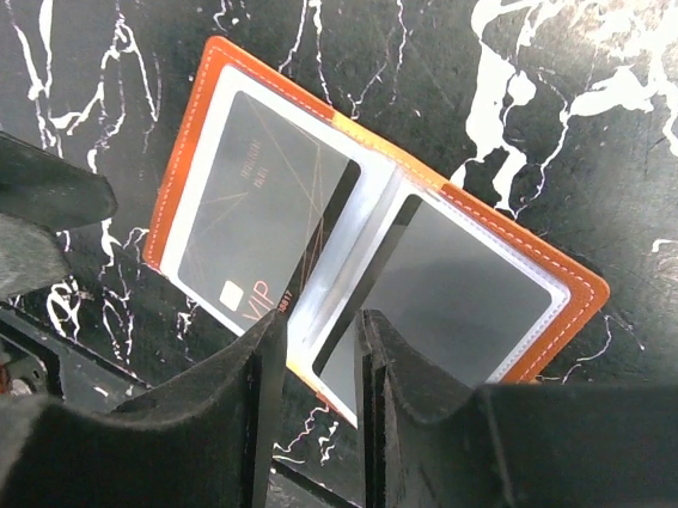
Q: Need depth of the spot at pixel <246, 404> from the camera. (Unit: inches)
A: 3.1 inches
Q: Checking: how far is the grey VIP credit card at <261, 213> from my camera right now, in inches?
A: 6.8 inches
Q: Depth to the spot at pixel <666, 243>, please. (Unit: inches)
A: 5.0 inches
Q: Report the point-to-point distance between the grey VIP credit card at <261, 213> and the spot at pixel <150, 142>. (Unit: inches)
A: 2.7 inches
